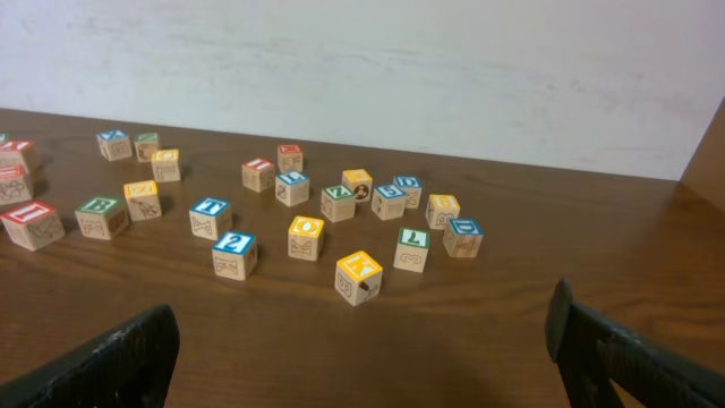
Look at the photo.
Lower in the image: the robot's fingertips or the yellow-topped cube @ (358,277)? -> The robot's fingertips
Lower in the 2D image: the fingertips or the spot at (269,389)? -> The spot at (269,389)
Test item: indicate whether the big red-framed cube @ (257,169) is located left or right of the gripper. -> left
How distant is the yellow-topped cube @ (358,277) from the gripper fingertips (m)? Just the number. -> 0.212
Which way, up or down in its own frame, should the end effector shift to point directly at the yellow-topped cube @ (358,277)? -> down
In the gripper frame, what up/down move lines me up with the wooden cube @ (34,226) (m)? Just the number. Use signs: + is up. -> -0.084
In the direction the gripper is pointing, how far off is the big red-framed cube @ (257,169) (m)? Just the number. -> 0.352
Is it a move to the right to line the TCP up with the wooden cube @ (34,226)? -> No
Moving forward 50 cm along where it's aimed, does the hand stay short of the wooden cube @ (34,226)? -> No
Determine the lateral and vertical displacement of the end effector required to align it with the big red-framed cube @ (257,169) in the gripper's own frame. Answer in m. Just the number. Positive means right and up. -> (-0.126, -0.078)
